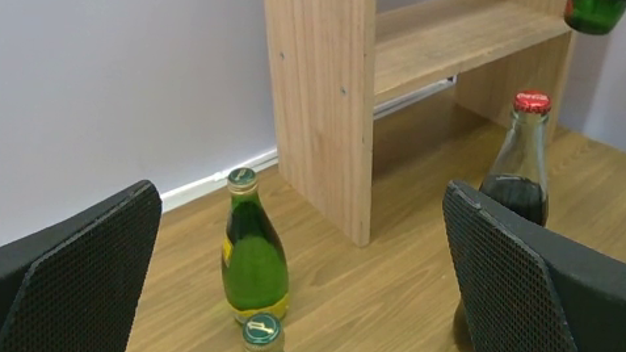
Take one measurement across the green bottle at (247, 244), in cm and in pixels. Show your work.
Physical size ≈ 5.7 cm
Edges: (224, 247), (280, 241)
Size in pixels = √((280 - 224)² + (247 - 241)²) = 56 px
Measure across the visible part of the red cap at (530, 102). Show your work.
Physical size ≈ 2.6 cm
Edges: (513, 102), (550, 102)
Size in pixels = 550 - 513 = 37 px
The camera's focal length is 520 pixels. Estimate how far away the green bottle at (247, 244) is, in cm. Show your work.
Depth = focal length × physical size / size in pixels = 520 × 5.7 / 56 = 52.9 cm
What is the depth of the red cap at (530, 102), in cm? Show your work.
Depth = focal length × physical size / size in pixels = 520 × 2.6 / 37 = 36.5 cm
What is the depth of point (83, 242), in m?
0.10
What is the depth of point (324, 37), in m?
0.56
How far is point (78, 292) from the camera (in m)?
0.10
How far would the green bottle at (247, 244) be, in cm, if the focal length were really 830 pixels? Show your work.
Depth = focal length × physical size / size in pixels = 830 × 5.7 / 56 = 84.5 cm
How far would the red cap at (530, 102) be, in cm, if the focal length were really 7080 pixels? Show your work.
Depth = focal length × physical size / size in pixels = 7080 × 2.6 / 37 = 497.5 cm
